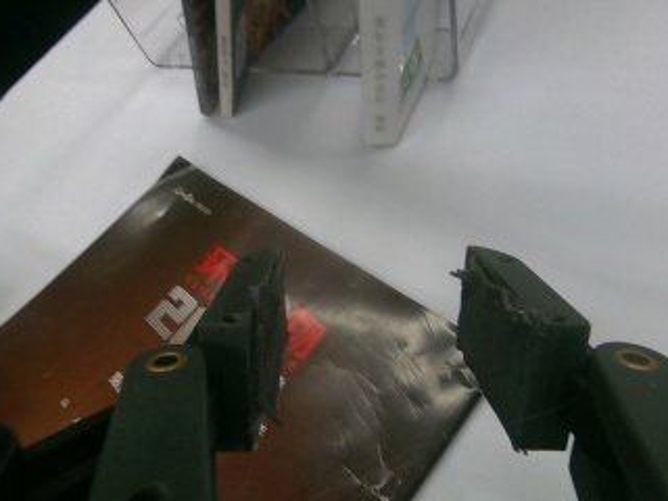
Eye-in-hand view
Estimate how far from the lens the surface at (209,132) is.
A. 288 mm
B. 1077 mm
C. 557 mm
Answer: A
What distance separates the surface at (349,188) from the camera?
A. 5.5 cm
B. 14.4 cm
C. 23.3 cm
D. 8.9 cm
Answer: C
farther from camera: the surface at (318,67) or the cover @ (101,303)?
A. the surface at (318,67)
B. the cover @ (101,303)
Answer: A
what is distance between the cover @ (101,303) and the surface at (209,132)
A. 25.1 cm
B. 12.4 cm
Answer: B
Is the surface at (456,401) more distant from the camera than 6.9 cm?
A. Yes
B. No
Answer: A
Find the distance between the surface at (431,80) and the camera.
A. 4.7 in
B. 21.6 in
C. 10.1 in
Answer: C
